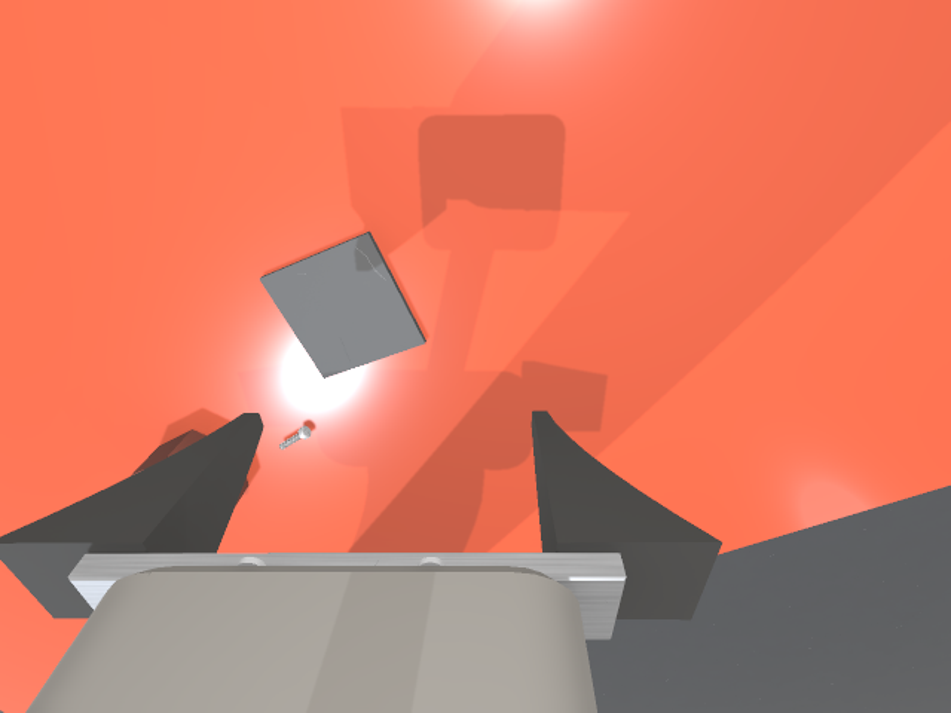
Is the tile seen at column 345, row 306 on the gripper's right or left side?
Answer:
left
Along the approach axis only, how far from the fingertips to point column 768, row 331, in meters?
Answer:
0.045 m
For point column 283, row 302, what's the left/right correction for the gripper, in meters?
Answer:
left 0.050 m
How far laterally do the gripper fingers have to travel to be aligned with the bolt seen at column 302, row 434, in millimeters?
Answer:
left 52 mm
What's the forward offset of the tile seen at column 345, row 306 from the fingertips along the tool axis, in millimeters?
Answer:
51 mm
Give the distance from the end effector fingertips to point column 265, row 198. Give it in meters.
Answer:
0.091 m
